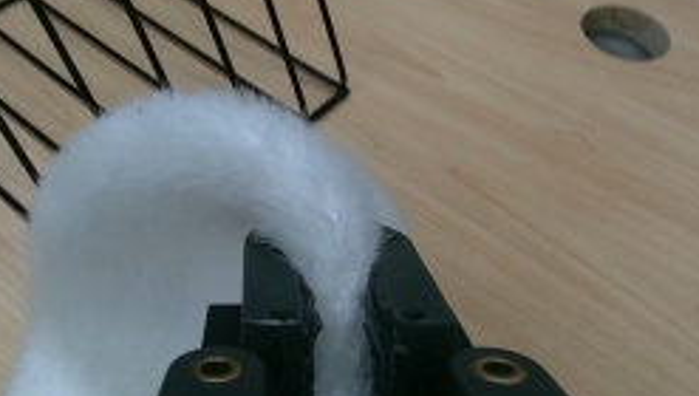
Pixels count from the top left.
<question>Depth reading at the spot at pixel (428, 165)? Use meters.</question>
<answer>That's 0.298 m.</answer>
<question>distance from camera to the spot at pixel (485, 185)? Use meters.</question>
<answer>Approximately 0.295 m.</answer>
<question>Taking depth into account, what's the distance between the spot at pixel (417, 241) and the spot at pixel (485, 185)? Use meters.</question>
<answer>Close to 0.048 m.</answer>
<question>Distance of the spot at pixel (247, 52) from the lens? Use meters.</question>
<answer>It's roughly 0.334 m from the lens.</answer>
<question>Could you check which is nearer to the camera, the spot at pixel (193, 83) or the spot at pixel (417, 241)?</question>
<answer>Should be the spot at pixel (417, 241).</answer>
<question>Tell which is farther away: the spot at pixel (369, 142) or the spot at pixel (550, 340).</question>
<answer>Looks like the spot at pixel (369, 142).</answer>
